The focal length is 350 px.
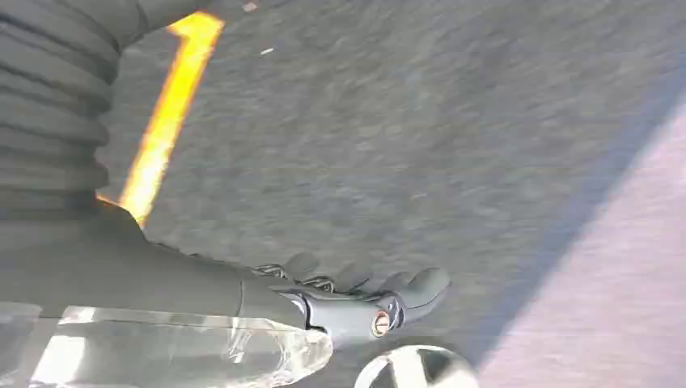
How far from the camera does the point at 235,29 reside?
786 mm

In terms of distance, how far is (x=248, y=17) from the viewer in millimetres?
783
